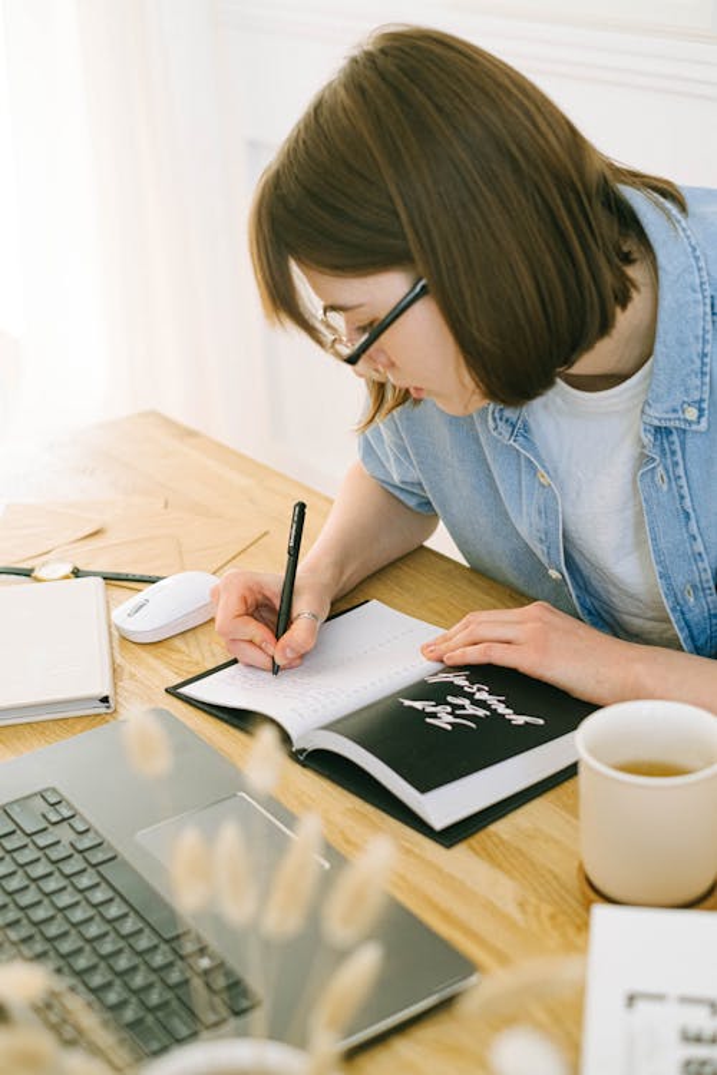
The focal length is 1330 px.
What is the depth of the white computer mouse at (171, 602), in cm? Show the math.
Edges: (113, 627), (217, 582)
Real size: about 11.2 cm
Apparent size = sqrt((217 - 113)^2 + (627 - 582)^2) = 113 px
Depth = focal length * real size / apparent size = 1330 * 11.2 / 113 = 131.8 cm
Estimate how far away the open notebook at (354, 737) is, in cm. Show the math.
Edges: (168, 689), (591, 713)
Real size: about 34.1 cm
Apparent size = sqrt((591 - 168)^2 + (713 - 689)^2) = 424 px
Depth = focal length * real size / apparent size = 1330 * 34.1 / 424 = 107.0 cm
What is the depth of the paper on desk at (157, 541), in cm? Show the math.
Edges: (45, 556), (240, 556)
Real size: about 21.8 cm
Apparent size = 240 - 45 = 195 px
Depth = focal length * real size / apparent size = 1330 * 21.8 / 195 = 148.7 cm
